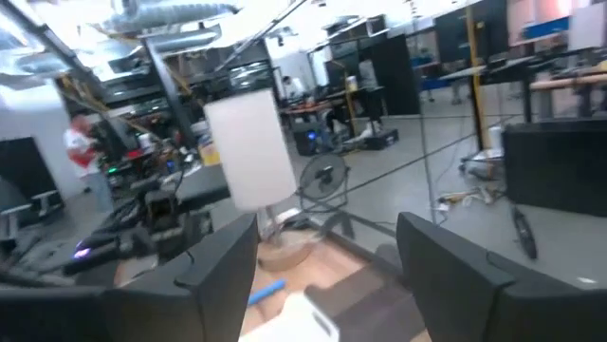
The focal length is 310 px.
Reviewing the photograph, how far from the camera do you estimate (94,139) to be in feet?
13.148

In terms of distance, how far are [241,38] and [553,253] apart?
4.985 m

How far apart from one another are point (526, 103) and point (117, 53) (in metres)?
5.401

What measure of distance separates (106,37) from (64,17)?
0.616m

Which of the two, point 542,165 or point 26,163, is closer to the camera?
point 542,165

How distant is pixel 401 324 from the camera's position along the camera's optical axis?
496 millimetres

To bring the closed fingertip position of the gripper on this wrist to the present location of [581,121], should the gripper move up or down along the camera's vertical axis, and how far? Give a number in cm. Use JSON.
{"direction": "up", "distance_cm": 34.9}

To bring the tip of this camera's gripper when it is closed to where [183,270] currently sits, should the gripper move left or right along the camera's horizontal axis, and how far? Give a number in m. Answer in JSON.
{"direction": "left", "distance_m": 0.036}

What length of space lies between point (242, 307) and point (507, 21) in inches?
109.60

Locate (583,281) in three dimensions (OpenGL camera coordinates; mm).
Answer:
(1352, -518, -1465)

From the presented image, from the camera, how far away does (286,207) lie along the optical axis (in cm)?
114.3

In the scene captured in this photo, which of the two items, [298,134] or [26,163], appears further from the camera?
[298,134]

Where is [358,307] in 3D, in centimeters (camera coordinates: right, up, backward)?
(10.3, -24.3, -55.7)

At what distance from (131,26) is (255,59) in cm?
193.3

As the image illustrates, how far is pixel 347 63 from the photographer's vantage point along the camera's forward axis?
4768 millimetres

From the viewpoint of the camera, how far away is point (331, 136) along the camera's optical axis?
485.6cm

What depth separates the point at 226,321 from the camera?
7.3 centimetres

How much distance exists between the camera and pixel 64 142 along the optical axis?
13.698ft

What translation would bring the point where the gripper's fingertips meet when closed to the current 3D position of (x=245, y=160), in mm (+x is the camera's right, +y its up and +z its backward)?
(-135, 48, -566)

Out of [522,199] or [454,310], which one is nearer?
[454,310]

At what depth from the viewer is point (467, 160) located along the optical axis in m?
3.009

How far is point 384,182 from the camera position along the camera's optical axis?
3.327 meters

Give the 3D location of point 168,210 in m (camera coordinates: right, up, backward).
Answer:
(-0.272, -0.075, -0.626)

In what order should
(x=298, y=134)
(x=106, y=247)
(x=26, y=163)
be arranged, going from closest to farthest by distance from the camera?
(x=106, y=247) < (x=26, y=163) < (x=298, y=134)

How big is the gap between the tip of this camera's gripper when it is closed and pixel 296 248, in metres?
0.665

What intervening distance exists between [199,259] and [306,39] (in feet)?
18.575

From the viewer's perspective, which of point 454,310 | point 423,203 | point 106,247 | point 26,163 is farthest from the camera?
point 26,163
